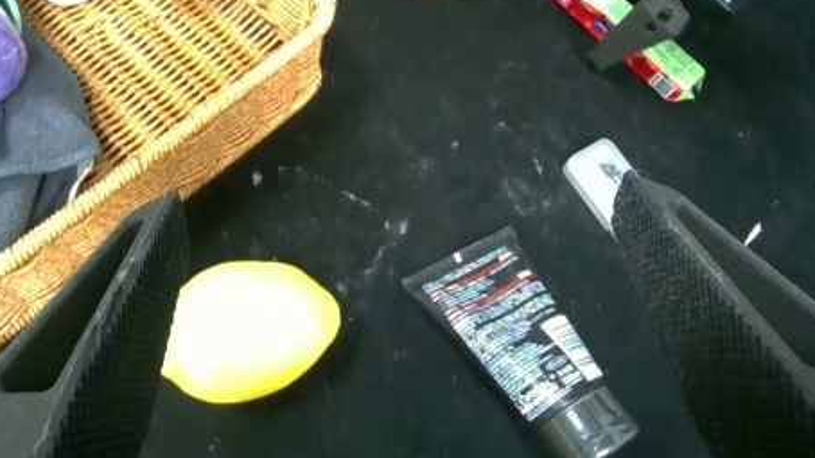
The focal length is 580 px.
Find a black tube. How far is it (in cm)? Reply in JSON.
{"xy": [481, 293], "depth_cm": 32.0}
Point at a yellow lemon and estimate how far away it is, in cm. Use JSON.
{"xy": [259, 315], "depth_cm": 26.2}
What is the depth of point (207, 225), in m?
0.328
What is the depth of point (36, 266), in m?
0.261
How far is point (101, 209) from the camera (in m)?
0.266
